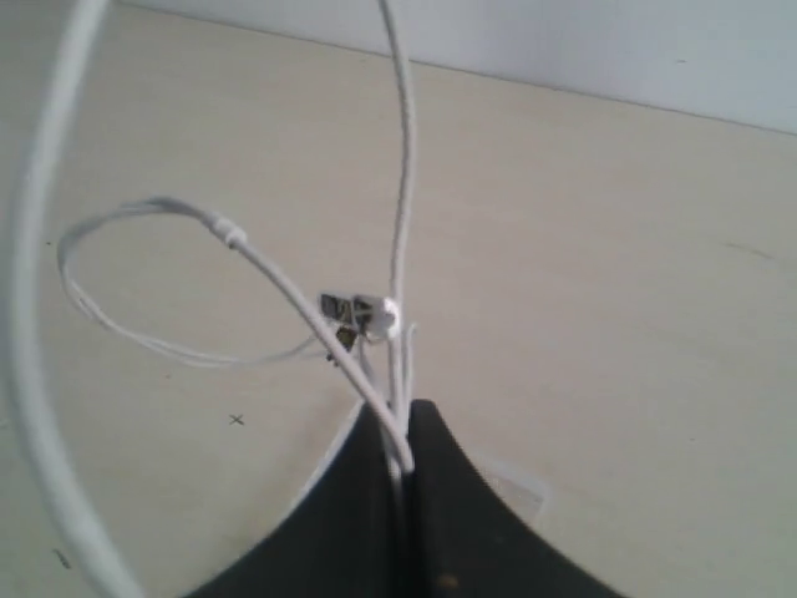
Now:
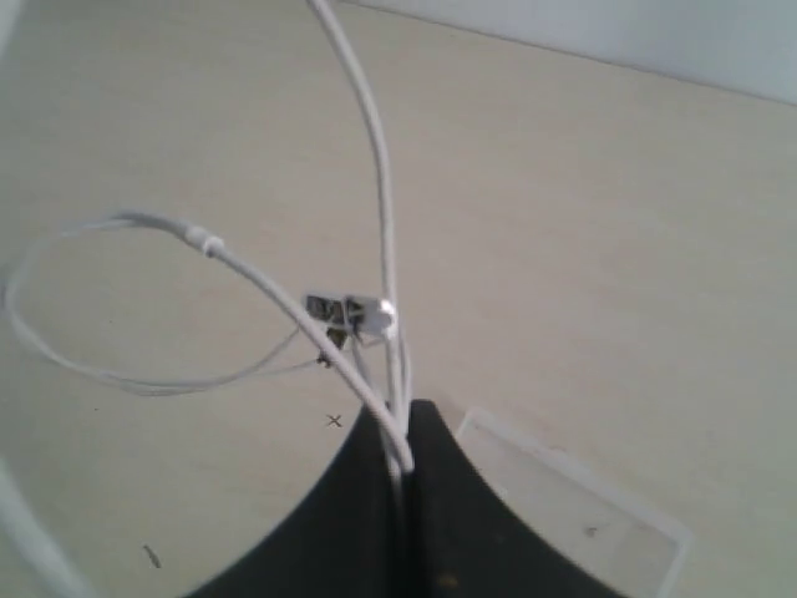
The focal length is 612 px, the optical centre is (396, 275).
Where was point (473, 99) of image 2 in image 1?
[373, 123]
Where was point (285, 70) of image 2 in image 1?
[195, 103]
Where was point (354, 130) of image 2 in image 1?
[261, 156]
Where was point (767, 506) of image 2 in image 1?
[625, 469]
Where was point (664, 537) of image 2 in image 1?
[536, 503]
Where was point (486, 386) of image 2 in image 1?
[381, 384]
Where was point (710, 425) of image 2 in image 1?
[577, 402]
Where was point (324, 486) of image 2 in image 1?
on the gripper
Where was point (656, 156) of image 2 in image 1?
[535, 168]
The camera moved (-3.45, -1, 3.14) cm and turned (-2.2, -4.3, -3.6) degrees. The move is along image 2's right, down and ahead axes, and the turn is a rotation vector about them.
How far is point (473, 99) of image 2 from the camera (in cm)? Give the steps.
Match in image 1: (373, 123)
Lens distortion: small
Corrected for the turn = (373, 123) rotated by (2.2, 4.3, 3.6) degrees = (429, 98)
Disparity in x = 429 − 473 = -44 px
Pixels from centre = 429 − 396 = 33 px
Depth = (focal length × move right − pixels from centre × move ahead) / disparity = (612 × (-3.45) − 33 × 3.14) / (-44) = (-2111.4 − 103.62) / (-44) = -2215.02 / (-44) = 50.3 cm
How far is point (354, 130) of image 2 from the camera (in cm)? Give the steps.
Match in image 1: (261, 156)
Lens distortion: small
Corrected for the turn = (261, 156) rotated by (2.2, 4.3, 3.6) degrees = (316, 126)
Disparity in x = 316 − 354 = -38 px
Pixels from centre = 316 − 396 = -80 px
Depth = (focal length × move right − pixels from centre × move ahead) / disparity = (612 × (-3.45) − (-80) × 3.14) / (-38) = (-2111.4 − (-251.2)) / (-38) = -1860.2 / (-38) = 49.0 cm
